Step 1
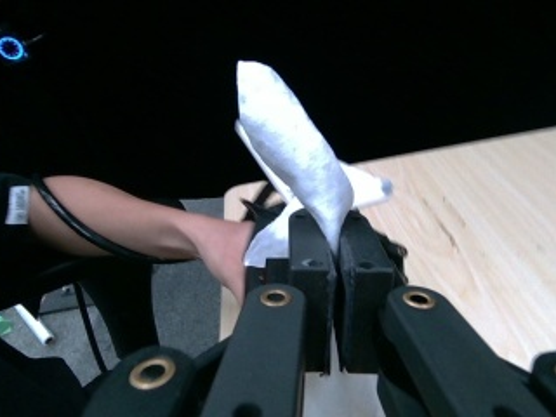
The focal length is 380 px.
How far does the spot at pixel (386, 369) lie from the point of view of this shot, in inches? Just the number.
2.9
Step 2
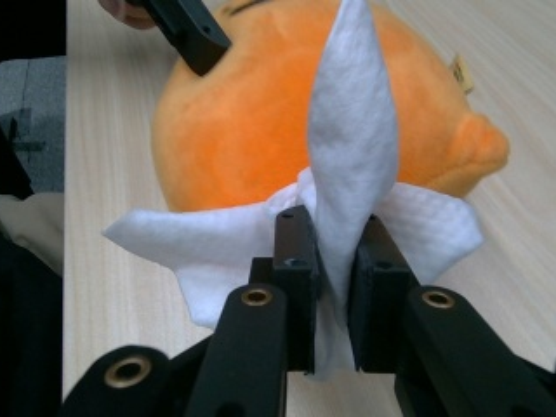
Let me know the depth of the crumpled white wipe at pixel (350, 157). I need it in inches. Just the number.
2.9
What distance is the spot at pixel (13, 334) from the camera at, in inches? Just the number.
8.5
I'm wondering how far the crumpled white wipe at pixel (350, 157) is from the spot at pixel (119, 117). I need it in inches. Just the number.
8.7
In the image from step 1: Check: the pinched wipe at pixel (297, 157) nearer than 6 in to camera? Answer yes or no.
yes
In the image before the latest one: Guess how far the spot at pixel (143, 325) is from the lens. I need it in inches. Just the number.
20.0
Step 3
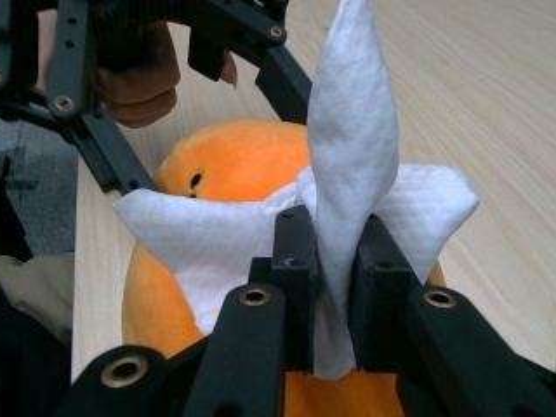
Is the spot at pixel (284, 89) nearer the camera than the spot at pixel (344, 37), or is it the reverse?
spot at pixel (344, 37)
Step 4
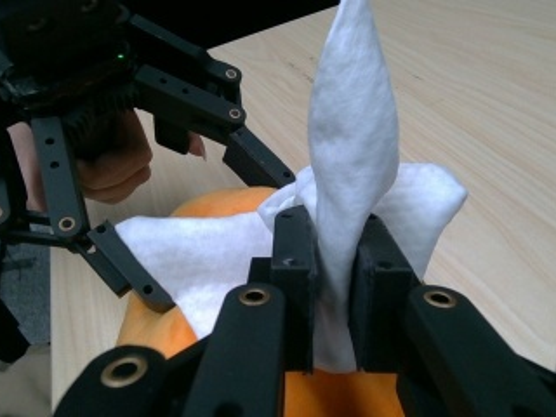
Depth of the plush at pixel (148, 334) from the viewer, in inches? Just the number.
4.4
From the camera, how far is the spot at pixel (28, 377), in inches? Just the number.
11.3
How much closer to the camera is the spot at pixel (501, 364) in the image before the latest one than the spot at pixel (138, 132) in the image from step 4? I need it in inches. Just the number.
6.0
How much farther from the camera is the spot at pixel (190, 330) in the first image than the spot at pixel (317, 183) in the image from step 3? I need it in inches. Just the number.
44.5
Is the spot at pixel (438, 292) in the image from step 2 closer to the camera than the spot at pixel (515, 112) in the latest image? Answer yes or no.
yes
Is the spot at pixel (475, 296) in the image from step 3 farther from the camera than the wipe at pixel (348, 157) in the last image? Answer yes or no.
yes
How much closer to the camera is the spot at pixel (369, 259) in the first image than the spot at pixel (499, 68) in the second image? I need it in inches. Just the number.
6.6
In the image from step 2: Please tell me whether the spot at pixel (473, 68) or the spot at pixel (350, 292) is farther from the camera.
spot at pixel (473, 68)
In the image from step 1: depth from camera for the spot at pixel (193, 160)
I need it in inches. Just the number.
35.0
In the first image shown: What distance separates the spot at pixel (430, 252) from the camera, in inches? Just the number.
16.1
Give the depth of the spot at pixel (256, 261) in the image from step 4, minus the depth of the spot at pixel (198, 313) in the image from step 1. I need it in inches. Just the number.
-46.3
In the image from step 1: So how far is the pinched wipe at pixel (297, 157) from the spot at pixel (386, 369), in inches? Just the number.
2.0
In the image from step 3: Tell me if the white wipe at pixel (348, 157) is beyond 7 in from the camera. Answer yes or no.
no
